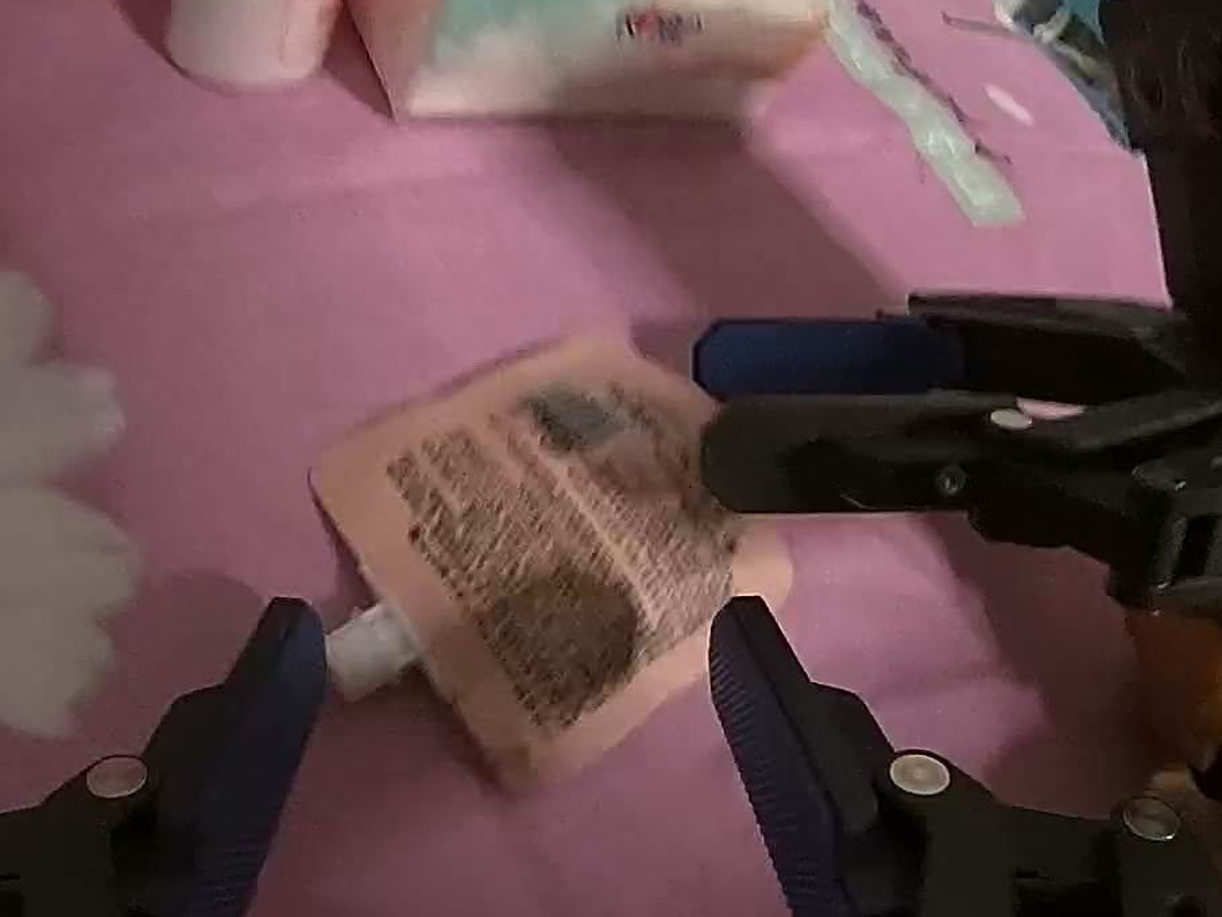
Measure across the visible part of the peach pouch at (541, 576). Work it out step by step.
Real size ≈ 7.2 cm
Opposite edges: (448, 391), (622, 736)
Size in pixels = sqrt((622 - 448)^2 + (736 - 391)^2) = 386 px
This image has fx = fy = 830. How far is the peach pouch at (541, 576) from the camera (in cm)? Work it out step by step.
Depth = focal length * real size / size in pixels = 830 * 7.2 / 386 = 15.5 cm
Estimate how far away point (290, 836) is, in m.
0.115
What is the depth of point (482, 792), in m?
0.129
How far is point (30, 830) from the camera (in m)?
0.061
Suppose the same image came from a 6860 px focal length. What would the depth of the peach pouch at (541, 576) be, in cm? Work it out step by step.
Depth = focal length * real size / size in pixels = 6860 * 7.2 / 386 = 128.0 cm
